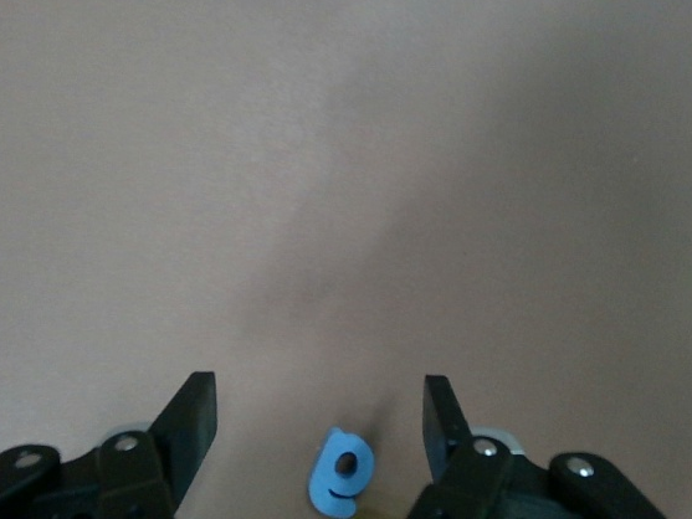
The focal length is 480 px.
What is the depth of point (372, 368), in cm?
21.8
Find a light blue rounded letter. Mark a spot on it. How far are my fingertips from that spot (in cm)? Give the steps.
Where the fingertips would meet: pixel (319, 408), depth ≈ 16.4 cm
Light blue rounded letter: pixel (341, 484), depth ≈ 20.4 cm
Ahead = object depth - fingertip depth = 20.4 - 16.4 = 4.0 cm
Right of the fingertips ≈ 0.7 cm
Down from the fingertips ≈ 4.8 cm
Straight-line distance = sqrt(ahead^2 + right^2 + down^2) = sqrt(4.0^2 + 0.7^2 + 4.8^2) = 6.3 cm
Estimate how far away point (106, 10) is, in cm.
21.5
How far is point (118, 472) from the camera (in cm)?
9.9
